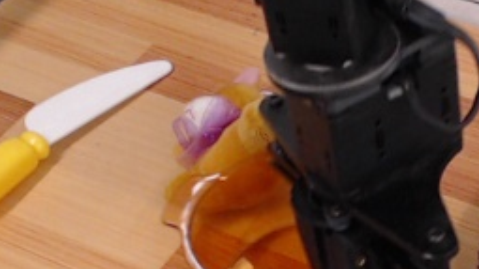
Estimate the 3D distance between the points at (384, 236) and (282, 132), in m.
0.05
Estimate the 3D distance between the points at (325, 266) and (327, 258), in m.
0.003
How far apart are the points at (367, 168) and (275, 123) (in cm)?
5.0
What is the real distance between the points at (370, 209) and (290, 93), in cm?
4.5
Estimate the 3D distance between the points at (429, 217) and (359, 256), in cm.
3.0
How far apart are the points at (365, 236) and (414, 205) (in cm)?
2.2
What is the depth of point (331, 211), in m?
0.38
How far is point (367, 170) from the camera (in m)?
0.34
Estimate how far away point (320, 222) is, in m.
0.37
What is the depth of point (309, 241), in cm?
38.3
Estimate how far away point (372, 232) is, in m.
0.35
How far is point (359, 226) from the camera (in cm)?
35.8
